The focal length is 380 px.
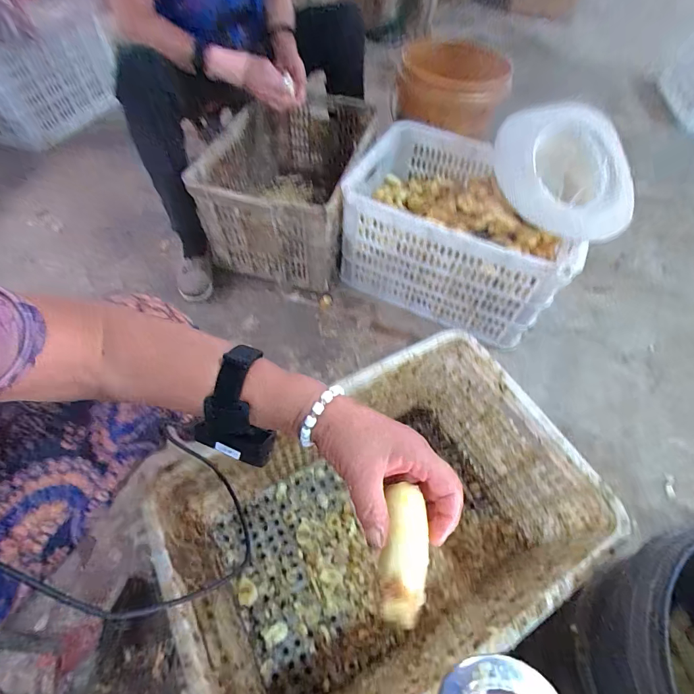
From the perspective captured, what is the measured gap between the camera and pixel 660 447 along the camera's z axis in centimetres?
81.8

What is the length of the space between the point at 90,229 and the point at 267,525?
965mm

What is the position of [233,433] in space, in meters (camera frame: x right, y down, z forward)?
(-0.101, 0.077, 0.334)

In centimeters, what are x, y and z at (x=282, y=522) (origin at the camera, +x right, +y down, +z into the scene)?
(-12.0, 32.5, 69.5)

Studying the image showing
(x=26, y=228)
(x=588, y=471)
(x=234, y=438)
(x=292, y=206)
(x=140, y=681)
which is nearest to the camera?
(x=234, y=438)

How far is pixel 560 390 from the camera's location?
0.907 meters

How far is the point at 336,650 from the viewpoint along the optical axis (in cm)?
59.9

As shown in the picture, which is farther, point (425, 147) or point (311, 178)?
point (311, 178)

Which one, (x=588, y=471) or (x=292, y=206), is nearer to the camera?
(x=588, y=471)

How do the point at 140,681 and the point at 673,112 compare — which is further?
the point at 673,112

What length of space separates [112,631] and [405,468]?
2.100ft

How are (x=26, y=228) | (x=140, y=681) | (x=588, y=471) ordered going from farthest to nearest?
(x=26, y=228) → (x=140, y=681) → (x=588, y=471)

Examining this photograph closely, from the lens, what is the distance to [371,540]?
0.266m

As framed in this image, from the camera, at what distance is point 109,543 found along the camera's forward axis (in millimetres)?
674

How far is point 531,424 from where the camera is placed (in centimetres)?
55.4

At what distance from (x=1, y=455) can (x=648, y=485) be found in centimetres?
105.8

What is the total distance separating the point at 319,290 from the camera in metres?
0.987

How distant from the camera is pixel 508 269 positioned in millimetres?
781

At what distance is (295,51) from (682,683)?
4.523 ft

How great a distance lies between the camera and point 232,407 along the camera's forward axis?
0.994 ft

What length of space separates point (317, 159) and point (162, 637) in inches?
48.96

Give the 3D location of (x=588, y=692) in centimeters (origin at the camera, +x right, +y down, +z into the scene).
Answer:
(28.5, 40.7, 44.3)

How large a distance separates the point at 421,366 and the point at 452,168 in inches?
25.34
